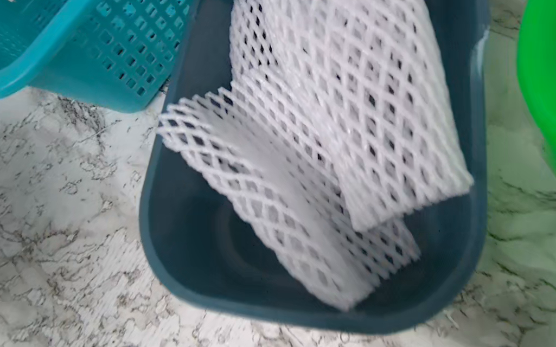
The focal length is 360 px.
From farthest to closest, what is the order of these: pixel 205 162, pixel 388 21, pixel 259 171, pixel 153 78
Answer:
pixel 153 78, pixel 205 162, pixel 259 171, pixel 388 21

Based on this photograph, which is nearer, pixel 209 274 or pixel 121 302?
pixel 209 274

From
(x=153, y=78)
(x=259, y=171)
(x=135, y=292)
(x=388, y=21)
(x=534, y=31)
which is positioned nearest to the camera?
(x=534, y=31)

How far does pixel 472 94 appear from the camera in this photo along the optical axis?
153mm

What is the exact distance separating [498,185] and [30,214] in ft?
1.118

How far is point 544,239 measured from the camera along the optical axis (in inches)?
7.19

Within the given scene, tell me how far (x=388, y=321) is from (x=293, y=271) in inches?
1.81

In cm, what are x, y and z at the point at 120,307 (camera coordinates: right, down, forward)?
(-10.4, 8.3, 26.1)

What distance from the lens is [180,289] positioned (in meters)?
0.175

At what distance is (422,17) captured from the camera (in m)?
0.152

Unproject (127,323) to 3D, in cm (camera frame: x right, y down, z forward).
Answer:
(-9.7, 9.2, 25.5)

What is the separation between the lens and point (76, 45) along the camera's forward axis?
8.50 inches

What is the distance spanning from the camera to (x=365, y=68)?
0.159m

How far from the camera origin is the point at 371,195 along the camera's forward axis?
0.539 ft

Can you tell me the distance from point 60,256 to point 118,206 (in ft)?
0.176

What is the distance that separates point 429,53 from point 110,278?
246 mm

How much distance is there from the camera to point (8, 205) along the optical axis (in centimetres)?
32.2

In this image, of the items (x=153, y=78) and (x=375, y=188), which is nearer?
(x=375, y=188)

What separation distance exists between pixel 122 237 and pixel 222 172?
5.13 inches

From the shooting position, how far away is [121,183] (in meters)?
0.294

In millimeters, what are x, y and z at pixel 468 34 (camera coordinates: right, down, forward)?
(95, -65, 170)

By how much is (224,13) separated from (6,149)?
238 millimetres

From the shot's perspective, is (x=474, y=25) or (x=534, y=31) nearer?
(x=534, y=31)
